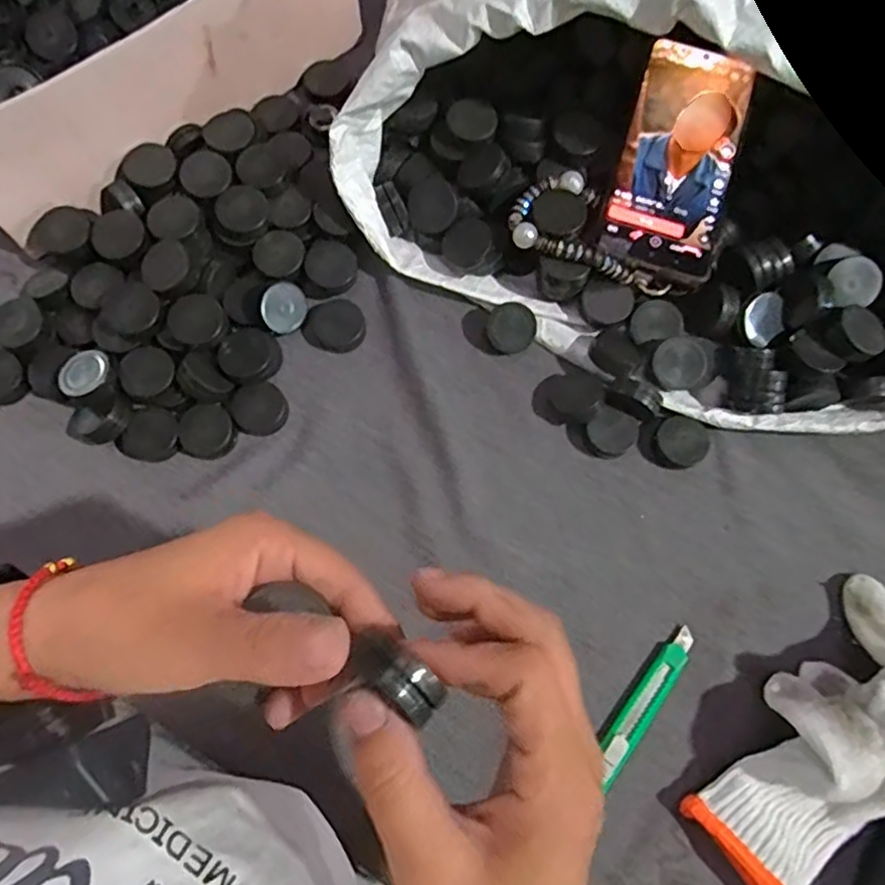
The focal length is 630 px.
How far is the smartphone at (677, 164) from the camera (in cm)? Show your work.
Opposite edges: (715, 52), (658, 284)
True span across the line of sight: about 15.4 cm
Span in the image = sqrt((715 - 658)^2 + (284 - 52)^2) = 239 px
Distance from the camera = focal length * true span / span in the image = 630 * 15.4 / 239 = 40.6 cm
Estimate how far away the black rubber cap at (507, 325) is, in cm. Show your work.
Opposite edges: (510, 302), (510, 355)
True span across the line of sight: about 3.5 cm
Span in the image = 355 - 302 = 53 px
Distance from the camera = focal length * true span / span in the image = 630 * 3.5 / 53 = 41.6 cm
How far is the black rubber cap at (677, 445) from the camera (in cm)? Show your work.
Opposite edges: (650, 444), (711, 443)
True span across the line of sight: about 3.9 cm
Span in the image = sqrt((711 - 650)^2 + (444 - 443)^2) = 61 px
Distance from the camera = focal length * true span / span in the image = 630 * 3.9 / 61 = 40.3 cm
